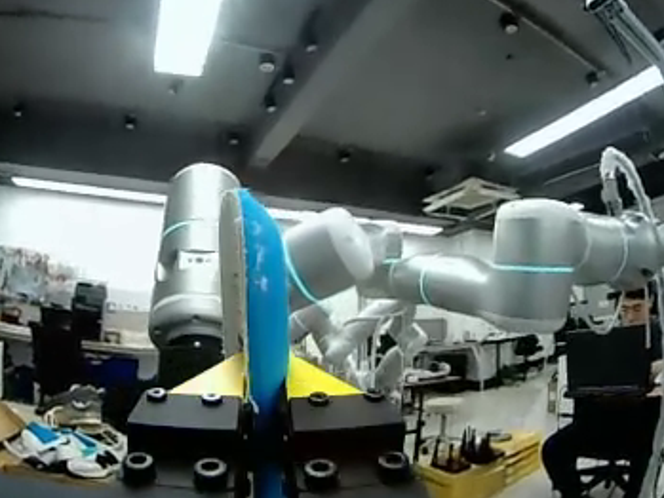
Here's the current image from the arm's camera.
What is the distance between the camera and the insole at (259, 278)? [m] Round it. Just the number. 0.1
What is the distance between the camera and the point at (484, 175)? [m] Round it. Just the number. 5.3
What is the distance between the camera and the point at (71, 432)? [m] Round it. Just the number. 1.1
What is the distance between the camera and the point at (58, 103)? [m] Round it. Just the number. 3.5
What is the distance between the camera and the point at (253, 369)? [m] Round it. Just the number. 0.1
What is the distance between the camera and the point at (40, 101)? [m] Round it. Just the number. 3.5
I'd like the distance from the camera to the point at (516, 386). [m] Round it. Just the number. 5.5
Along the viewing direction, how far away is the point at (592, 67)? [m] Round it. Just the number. 3.2
